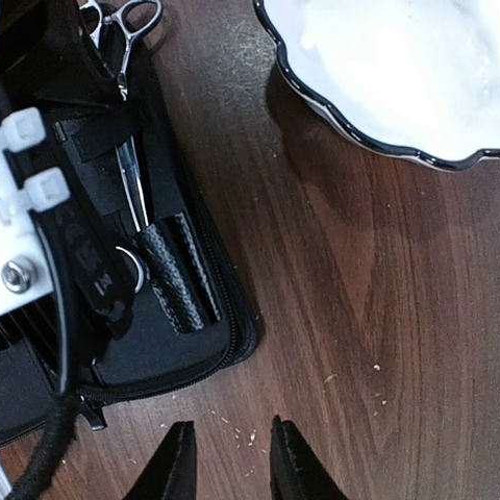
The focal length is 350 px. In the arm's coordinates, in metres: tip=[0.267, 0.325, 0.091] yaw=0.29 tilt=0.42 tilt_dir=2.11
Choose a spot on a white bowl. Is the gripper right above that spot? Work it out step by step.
White bowl: pixel (431, 82)
Going straight down, the gripper lands at: (249, 361)
Gap right in the picture ≈ 0.078 m
Gap up in the picture ≈ 0.118 m
Picture right, in the arm's axes = (cos(yaw), sin(yaw)) = (cos(0.29), sin(0.29)) = (0.958, 0.286)
Picture up, in the arm's axes = (-sin(yaw), cos(yaw)) = (-0.286, 0.958)
Move = gap right × picture right + gap up × picture up = 0.078 × (0.958, 0.286) + 0.118 × (-0.286, 0.958) = (0.041, 0.135) m
Goal = tip + move = (0.267, 0.325) + (0.041, 0.135) = (0.308, 0.460) m
Distance to move = √(0.041² + 0.135²) = 0.141 m
Lined up (within 0.02 m)? 0.141 ≥ 0.02, so no
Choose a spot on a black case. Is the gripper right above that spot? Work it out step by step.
Black case: pixel (149, 359)
Going straight down, the gripper lands at: (249, 361)
Gap right in the picture ≈ -0.051 m
Gap up in the picture ≈ -0.002 m
Picture right, in the arm's axes = (cos(yaw), sin(yaw)) = (cos(0.29), sin(0.29)) = (0.958, 0.286)
Picture up, in the arm's axes = (-sin(yaw), cos(yaw)) = (-0.286, 0.958)
Move = gap right × picture right + gap up × picture up = -0.051 × (0.958, 0.286) + (-0.002) × (-0.286, 0.958) = (-0.048, -0.017) m
Goal = tip + move = (0.267, 0.325) + (-0.048, -0.017) = (0.219, 0.308) m
Distance to move = √((-0.048)² + (-0.017)²) = 0.051 m
Lined up (within 0.02 m)? 0.051 ≥ 0.02, so no
